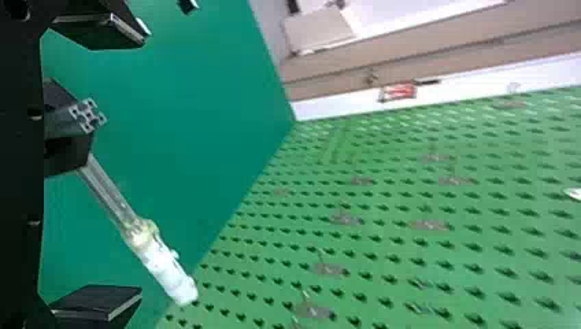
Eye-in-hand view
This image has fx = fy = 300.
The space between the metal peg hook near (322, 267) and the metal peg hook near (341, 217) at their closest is 4 in.
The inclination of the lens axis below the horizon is 31 degrees.
